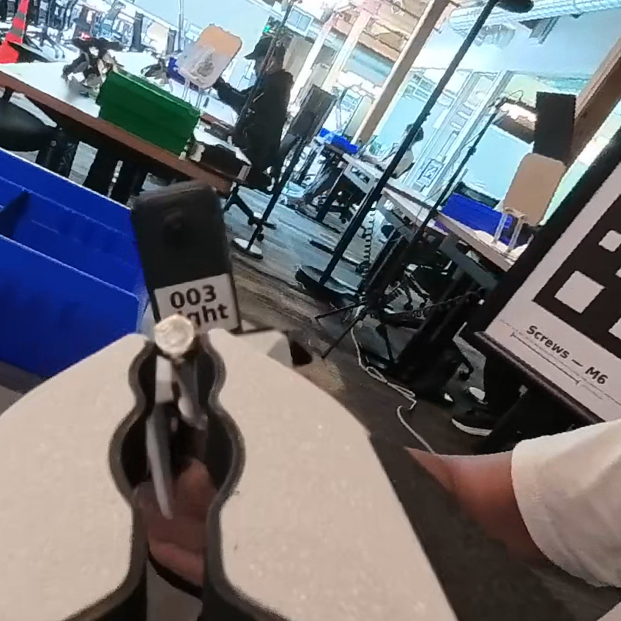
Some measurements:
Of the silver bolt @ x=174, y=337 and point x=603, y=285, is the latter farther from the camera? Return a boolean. true
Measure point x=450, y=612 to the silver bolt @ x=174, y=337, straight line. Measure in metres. It comes to 0.080 metres.
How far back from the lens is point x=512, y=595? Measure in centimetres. Approximately 7.3 centimetres.
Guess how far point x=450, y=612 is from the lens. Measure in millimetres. Around 69 millimetres.
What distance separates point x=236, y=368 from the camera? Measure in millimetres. Somewhere near 110 millimetres.
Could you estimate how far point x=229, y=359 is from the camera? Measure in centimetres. Its depth is about 11.3 centimetres.
